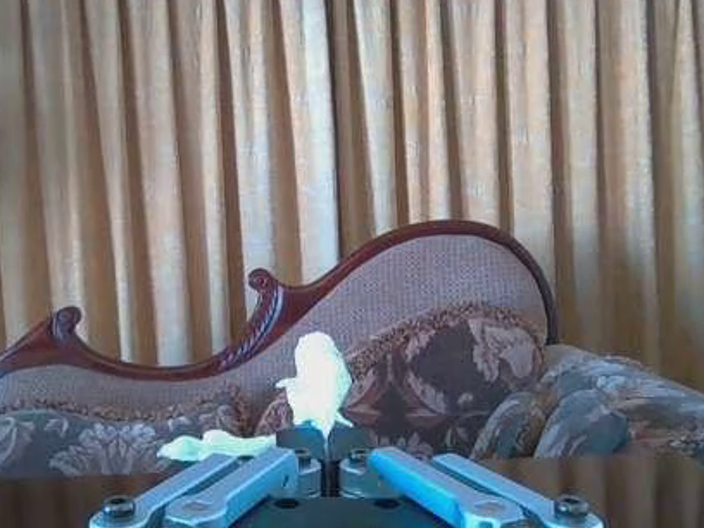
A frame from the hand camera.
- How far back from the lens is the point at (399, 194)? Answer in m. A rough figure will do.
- 2.5 m
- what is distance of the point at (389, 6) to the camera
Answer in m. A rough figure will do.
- 2.4 m
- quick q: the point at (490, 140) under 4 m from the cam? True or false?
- true
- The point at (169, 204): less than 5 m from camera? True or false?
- true
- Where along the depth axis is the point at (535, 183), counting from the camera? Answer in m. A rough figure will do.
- 2.5 m
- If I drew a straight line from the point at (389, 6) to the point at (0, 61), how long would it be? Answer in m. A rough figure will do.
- 1.4 m
